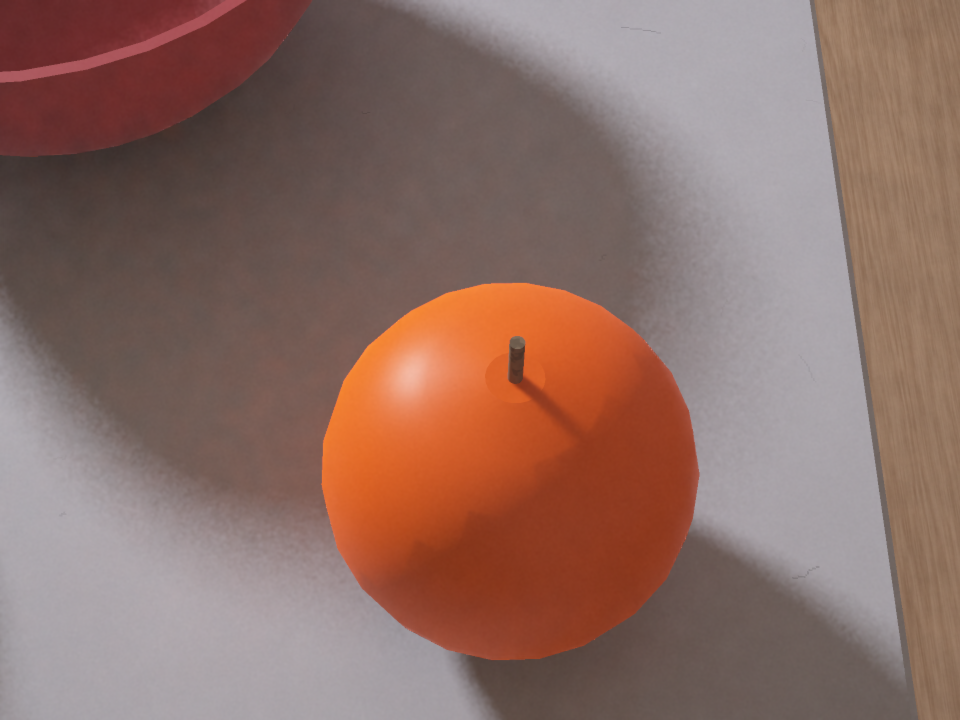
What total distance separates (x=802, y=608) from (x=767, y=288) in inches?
3.09

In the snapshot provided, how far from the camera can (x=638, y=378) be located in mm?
209

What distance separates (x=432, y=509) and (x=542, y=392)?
26 millimetres

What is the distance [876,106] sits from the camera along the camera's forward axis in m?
1.555

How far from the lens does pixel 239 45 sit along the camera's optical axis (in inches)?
10.57

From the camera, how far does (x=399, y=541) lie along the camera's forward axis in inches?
7.94

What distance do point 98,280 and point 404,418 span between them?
11.9cm

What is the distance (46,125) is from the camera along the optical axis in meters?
0.261

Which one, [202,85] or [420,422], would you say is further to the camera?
[202,85]

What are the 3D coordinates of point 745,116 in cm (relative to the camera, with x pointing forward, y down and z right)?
(32.0, -6.2, 6.8)

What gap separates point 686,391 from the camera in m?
0.275

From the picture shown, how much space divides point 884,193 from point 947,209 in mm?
74

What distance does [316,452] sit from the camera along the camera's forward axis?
265mm

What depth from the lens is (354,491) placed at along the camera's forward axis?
0.679 ft

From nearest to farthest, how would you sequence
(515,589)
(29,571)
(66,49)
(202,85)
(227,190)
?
1. (515,589)
2. (29,571)
3. (202,85)
4. (227,190)
5. (66,49)

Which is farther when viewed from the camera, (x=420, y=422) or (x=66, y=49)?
(x=66, y=49)

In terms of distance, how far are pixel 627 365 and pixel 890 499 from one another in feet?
3.697

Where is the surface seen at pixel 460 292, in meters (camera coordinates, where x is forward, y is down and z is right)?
(0.223, -0.012, -0.003)

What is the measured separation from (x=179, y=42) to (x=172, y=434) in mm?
82

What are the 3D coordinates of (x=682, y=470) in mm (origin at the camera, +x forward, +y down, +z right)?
(211, 19, 34)

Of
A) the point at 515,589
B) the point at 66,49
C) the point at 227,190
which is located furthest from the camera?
the point at 66,49

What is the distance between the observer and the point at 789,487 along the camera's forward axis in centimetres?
26.2
